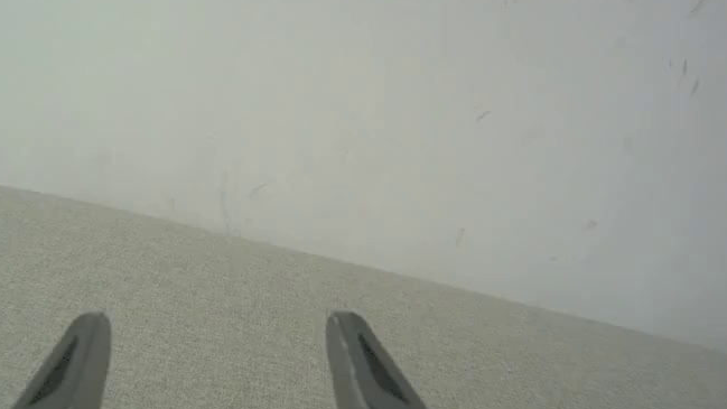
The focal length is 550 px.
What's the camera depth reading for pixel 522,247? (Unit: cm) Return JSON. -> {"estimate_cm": 64.1}
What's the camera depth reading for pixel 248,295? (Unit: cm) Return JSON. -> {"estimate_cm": 35.8}
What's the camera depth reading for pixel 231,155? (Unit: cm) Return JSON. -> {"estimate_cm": 58.6}
